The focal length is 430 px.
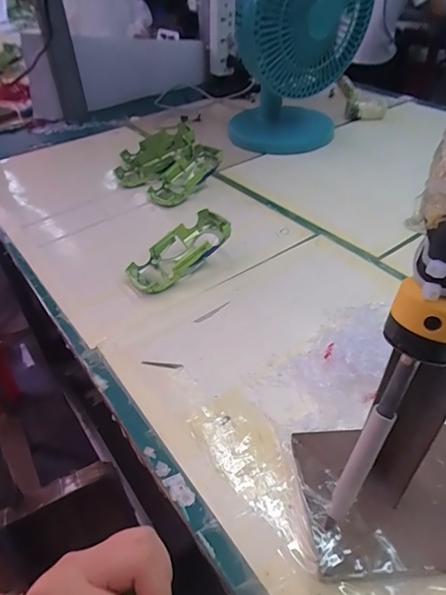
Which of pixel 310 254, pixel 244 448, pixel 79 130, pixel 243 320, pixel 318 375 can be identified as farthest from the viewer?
pixel 79 130

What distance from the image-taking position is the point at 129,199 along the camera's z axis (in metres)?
0.648

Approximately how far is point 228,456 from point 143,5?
1.161 metres

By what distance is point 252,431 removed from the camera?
355 mm

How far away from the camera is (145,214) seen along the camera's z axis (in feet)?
2.029

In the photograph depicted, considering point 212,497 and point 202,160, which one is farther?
point 202,160

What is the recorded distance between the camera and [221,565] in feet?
0.927

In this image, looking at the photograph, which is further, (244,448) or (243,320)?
(243,320)

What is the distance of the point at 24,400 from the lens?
1290mm

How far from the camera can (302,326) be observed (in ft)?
1.441

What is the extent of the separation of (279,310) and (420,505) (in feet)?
0.730

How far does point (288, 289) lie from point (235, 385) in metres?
0.150

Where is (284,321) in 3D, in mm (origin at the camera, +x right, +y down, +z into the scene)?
(64, 25, 447)

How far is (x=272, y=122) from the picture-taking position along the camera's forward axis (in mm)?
810

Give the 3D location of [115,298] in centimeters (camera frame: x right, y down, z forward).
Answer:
(-12.0, 0.1, 47.9)

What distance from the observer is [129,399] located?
0.378 meters

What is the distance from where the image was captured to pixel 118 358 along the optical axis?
0.418 m

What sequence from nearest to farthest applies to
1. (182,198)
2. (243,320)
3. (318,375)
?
(318,375), (243,320), (182,198)

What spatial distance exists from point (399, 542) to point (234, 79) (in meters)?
1.049

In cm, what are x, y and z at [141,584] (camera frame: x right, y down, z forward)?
(-3.9, 13.6, 20.3)

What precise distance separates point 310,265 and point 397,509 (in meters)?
0.293

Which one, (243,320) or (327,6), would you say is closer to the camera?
(243,320)

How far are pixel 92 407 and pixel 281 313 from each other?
1004 millimetres
